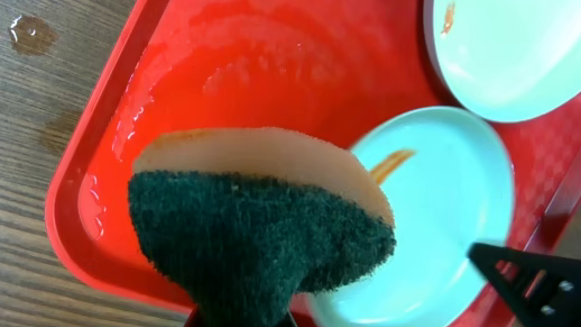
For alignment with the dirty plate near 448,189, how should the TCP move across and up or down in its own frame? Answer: Right by 16.1 cm, down by 6.4 cm
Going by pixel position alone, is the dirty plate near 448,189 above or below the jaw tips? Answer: Above
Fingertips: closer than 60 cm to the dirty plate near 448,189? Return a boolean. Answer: True
